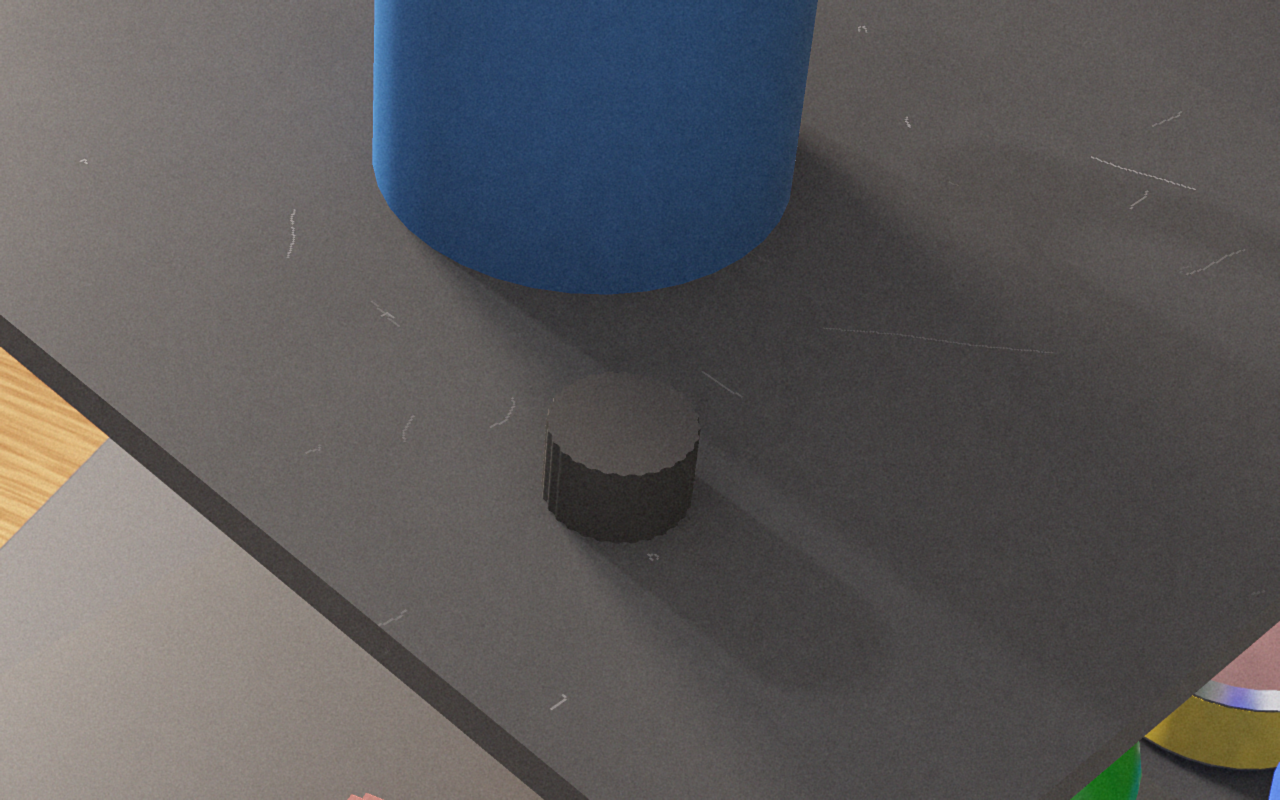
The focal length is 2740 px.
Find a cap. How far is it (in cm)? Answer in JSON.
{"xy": [620, 457], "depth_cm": 38.9}
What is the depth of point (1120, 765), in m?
0.542
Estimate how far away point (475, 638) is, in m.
0.379
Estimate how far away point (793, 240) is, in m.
0.451
